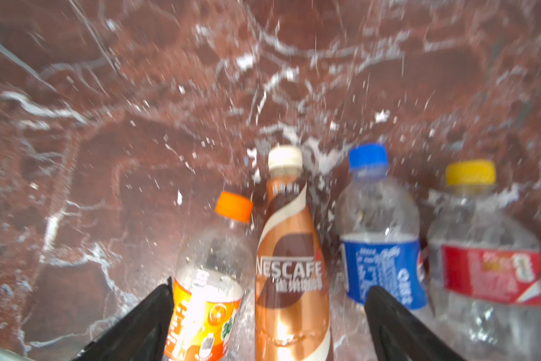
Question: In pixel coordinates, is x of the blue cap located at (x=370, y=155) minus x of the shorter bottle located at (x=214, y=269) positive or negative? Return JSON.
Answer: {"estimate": "positive"}

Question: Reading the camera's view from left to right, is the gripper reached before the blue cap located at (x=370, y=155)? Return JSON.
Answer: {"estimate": "yes"}

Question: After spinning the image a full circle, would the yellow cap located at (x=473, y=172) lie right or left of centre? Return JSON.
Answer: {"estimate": "right"}

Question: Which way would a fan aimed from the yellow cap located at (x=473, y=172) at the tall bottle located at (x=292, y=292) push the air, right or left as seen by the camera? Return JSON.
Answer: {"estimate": "left"}

